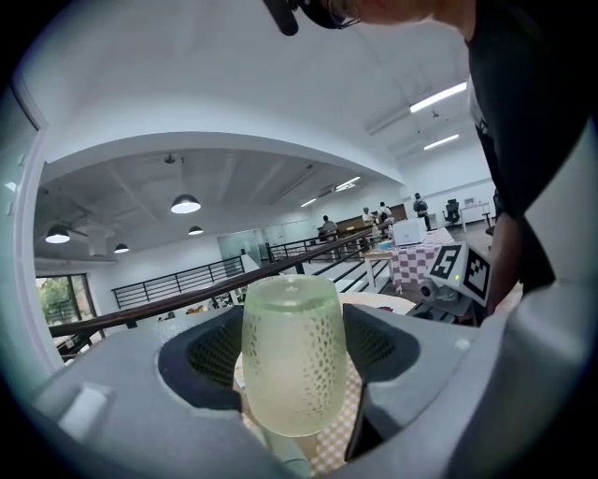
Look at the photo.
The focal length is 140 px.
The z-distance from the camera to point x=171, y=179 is 2.98m.
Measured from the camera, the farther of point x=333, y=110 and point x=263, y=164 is point x=263, y=164.
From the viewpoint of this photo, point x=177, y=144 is 0.84m away.
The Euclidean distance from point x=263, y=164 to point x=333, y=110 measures 2.44m.
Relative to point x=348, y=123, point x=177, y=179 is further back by 0.57m.
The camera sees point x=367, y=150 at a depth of 2.81m.
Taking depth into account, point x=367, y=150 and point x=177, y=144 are 3.57m apart.
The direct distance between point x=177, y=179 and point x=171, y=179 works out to 0.16m.
